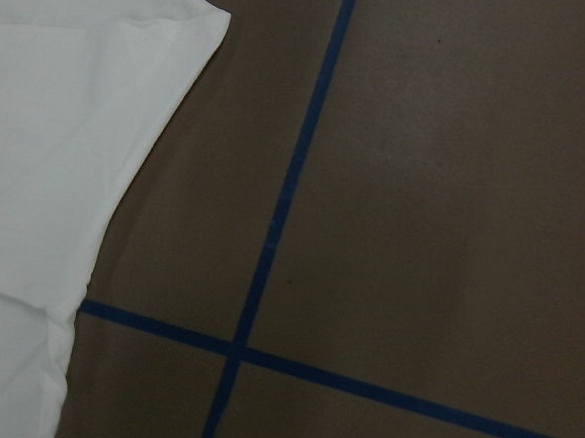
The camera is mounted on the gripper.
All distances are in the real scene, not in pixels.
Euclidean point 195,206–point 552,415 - 28.3 cm.
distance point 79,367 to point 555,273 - 33.8 cm.
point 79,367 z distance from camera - 32.2 cm.
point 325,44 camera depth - 36.0 cm.
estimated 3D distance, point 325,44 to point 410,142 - 10.0 cm.
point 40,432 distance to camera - 31.3 cm.
